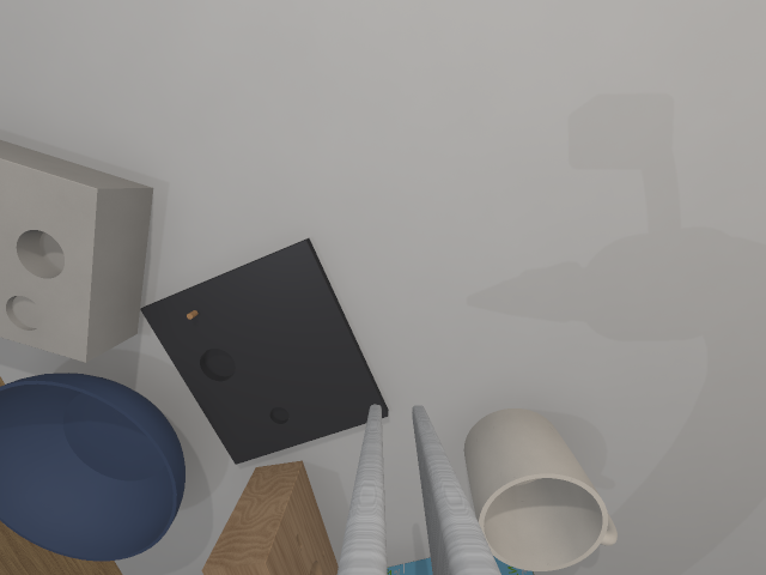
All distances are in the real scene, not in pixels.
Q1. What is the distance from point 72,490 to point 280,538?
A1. 8.5 inches

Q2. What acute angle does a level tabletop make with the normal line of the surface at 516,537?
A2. 0 deg

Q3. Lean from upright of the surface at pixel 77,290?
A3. 90 deg

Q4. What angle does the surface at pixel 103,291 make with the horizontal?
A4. 90 deg

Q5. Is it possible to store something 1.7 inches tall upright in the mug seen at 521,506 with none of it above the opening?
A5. yes

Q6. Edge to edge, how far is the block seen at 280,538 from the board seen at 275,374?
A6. 0.6 inches

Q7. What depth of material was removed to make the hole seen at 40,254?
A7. 0.6 inches

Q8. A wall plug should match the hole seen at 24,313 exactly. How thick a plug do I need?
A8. 1.0 inches

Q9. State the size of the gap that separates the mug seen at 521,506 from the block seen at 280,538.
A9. 5.6 inches

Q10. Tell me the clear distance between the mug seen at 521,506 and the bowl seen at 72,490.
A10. 8.8 inches

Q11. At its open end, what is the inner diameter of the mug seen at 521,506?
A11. 3.0 inches

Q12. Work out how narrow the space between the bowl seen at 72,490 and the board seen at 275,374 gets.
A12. 0.9 inches

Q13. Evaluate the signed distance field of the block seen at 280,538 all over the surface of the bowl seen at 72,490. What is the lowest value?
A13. 1.6 inches

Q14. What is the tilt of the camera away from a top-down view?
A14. 17 deg

